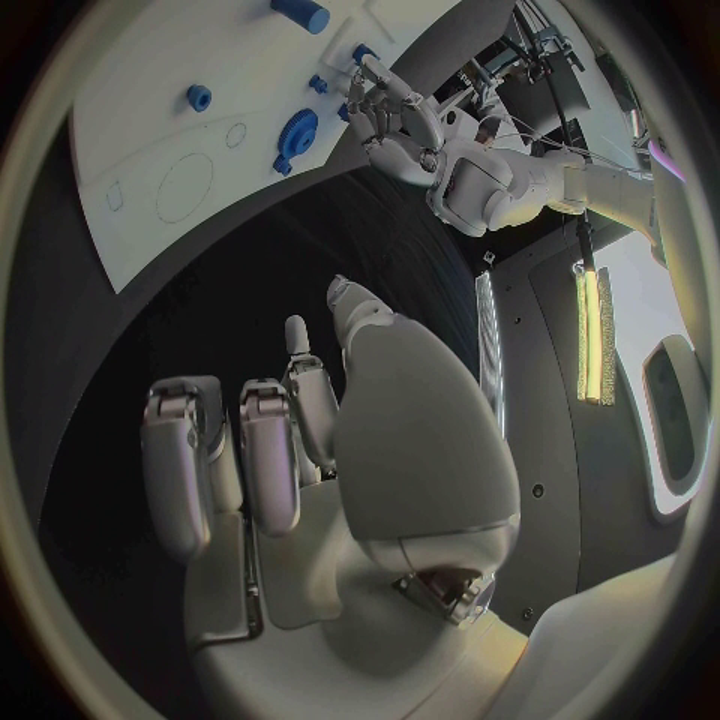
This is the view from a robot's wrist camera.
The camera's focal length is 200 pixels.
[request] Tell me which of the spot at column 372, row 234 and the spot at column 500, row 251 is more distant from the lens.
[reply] The spot at column 500, row 251.
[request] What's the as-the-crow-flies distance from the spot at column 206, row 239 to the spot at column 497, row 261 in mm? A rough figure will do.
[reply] 3135 millimeters.
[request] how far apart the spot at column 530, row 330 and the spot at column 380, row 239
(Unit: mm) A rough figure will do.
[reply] 1471 millimeters.
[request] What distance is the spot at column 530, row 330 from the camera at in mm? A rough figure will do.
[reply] 1383 millimeters.
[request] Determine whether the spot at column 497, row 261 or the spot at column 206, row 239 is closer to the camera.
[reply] The spot at column 206, row 239.
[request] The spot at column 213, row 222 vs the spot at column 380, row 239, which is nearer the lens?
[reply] The spot at column 213, row 222.
